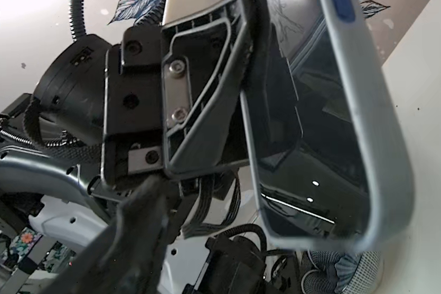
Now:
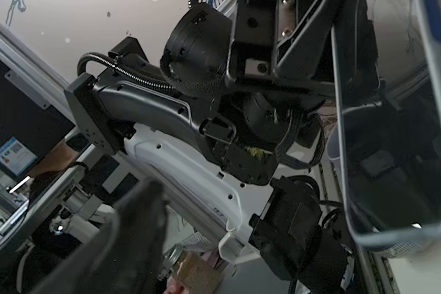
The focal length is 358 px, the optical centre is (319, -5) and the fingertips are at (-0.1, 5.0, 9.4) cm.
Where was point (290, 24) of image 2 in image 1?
[183, 98]
